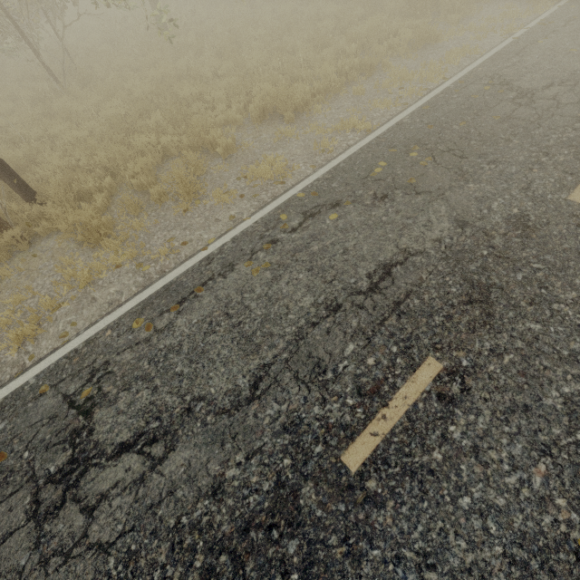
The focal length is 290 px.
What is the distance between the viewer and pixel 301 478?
283 centimetres

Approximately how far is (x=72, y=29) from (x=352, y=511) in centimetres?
2222

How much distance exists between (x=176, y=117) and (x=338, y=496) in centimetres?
871

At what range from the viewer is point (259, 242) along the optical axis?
4.79 metres

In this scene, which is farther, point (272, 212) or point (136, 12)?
point (136, 12)

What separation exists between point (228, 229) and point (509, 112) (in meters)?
6.07

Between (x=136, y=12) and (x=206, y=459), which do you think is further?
(x=136, y=12)

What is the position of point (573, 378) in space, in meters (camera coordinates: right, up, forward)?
(2.95, -0.92, 3.02)

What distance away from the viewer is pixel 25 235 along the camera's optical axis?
225 inches

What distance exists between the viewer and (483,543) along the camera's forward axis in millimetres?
2424

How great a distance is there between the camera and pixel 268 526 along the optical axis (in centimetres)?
265

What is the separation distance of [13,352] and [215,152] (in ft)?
17.9

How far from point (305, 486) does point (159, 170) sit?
22.7ft

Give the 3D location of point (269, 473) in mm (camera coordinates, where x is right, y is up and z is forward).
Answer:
(-203, -1826, 2885)

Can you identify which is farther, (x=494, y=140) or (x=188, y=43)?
(x=188, y=43)

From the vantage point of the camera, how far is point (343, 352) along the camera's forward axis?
11.4 feet

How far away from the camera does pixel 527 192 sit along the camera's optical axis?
4527 millimetres

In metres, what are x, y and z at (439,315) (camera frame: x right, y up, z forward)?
(1.85, -0.32, 3.58)

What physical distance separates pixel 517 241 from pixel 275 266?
342cm

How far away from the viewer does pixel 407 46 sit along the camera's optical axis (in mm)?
8492

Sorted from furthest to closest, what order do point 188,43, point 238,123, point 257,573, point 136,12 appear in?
point 136,12 > point 188,43 > point 238,123 > point 257,573

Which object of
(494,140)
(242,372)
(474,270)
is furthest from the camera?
(494,140)

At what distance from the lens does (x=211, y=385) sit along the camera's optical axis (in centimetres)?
348
